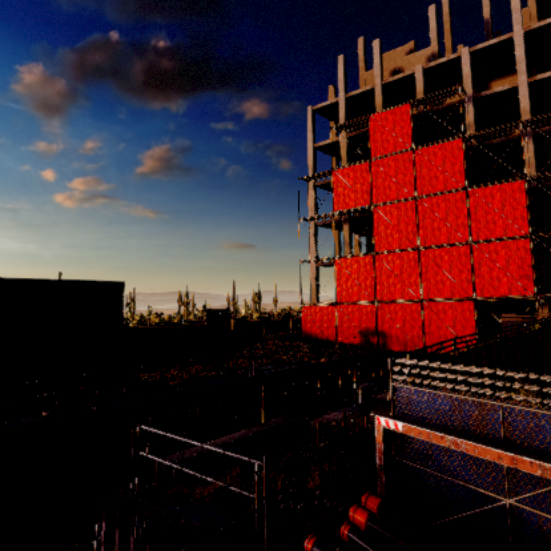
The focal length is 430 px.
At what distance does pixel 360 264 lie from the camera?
35.2 meters

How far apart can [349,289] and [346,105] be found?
17.9m

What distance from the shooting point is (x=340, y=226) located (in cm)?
4230

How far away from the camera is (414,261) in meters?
31.7

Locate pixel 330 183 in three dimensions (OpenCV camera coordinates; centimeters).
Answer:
(566, -912, 4071)

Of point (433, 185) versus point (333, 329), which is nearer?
point (433, 185)

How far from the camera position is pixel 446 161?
30.1 m

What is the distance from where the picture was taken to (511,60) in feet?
105

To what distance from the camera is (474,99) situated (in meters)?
31.0

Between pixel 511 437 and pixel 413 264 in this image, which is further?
pixel 413 264

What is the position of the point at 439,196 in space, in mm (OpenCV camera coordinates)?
(12561, -6027, 30422)

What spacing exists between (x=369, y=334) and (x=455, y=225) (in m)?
11.1

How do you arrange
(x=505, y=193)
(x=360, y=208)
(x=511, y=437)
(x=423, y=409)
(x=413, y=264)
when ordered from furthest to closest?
(x=360, y=208)
(x=413, y=264)
(x=505, y=193)
(x=423, y=409)
(x=511, y=437)

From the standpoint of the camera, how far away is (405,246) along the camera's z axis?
32.3 meters

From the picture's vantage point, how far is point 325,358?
2979cm

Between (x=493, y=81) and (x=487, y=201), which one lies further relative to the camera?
(x=493, y=81)

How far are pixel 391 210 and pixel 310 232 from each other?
8405 millimetres

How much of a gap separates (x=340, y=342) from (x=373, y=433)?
88.1 ft

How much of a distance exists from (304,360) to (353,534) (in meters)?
22.0

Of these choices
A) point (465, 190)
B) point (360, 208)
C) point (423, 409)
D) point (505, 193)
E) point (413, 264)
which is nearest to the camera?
point (423, 409)

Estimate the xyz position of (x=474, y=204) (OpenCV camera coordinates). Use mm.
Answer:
(14411, -5147, 28605)

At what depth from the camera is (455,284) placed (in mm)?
29404

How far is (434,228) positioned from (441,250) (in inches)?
71.5
